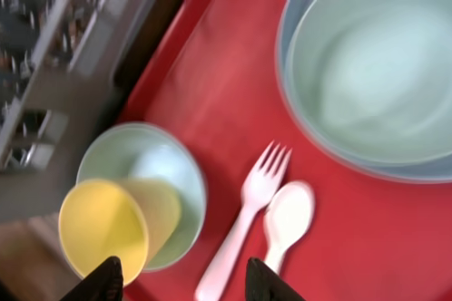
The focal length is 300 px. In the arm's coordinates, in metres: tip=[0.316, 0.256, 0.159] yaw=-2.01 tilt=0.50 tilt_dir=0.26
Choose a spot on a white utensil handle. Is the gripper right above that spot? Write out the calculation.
White utensil handle: pixel (217, 275)
Going straight down, the gripper lands at: (246, 195)
Error right in the picture: about -0.024 m
Error up in the picture: about -0.073 m
Picture right, in the arm's axes = (cos(yaw), sin(yaw)) = (cos(-2.01), sin(-2.01)) = (-0.425, -0.905)
Picture up, in the arm's axes = (-sin(yaw), cos(yaw)) = (0.905, -0.425)
Move = error right * picture right + error up * picture up = -0.024 * (-0.425, -0.905) + (-0.073) * (0.905, -0.425) = (-0.056, 0.053) m
Target = tip + move = (0.316, 0.256) + (-0.056, 0.053) = (0.260, 0.309) m
Distance to move = sqrt((-0.056)^2 + 0.053^2) = 0.077 m
Lined up (within 0.02 m)? 0.077 >= 0.02, so no
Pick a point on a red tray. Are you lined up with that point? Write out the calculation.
Red tray: pixel (380, 264)
Going straight down, the gripper lands at: (246, 195)
Error right in the picture: about 0.099 m
Error up in the picture: about -0.047 m
Picture right, in the arm's axes = (cos(yaw), sin(yaw)) = (cos(-2.01), sin(-2.01)) = (-0.425, -0.905)
Picture up, in the arm's axes = (-sin(yaw), cos(yaw)) = (0.905, -0.425)
Move = error right * picture right + error up * picture up = 0.099 * (-0.425, -0.905) + (-0.047) * (0.905, -0.425) = (-0.085, -0.070) m
Target = tip + move = (0.316, 0.256) + (-0.085, -0.070) = (0.231, 0.186) m
Distance to move = sqrt((-0.085)^2 + (-0.070)^2) = 0.110 m
Lined up (within 0.02 m)? 0.110 >= 0.02, so no
